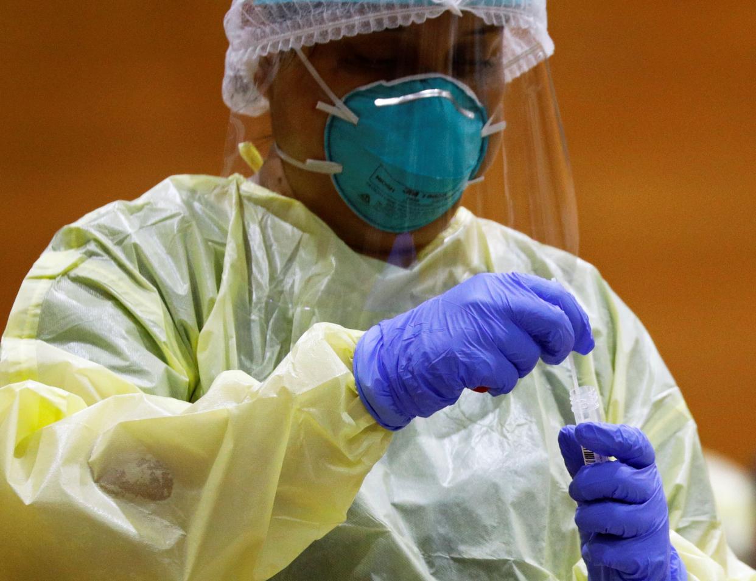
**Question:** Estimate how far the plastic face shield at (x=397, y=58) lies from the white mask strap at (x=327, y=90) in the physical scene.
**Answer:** 0.056 m

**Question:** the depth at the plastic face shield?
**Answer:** 0.942 m

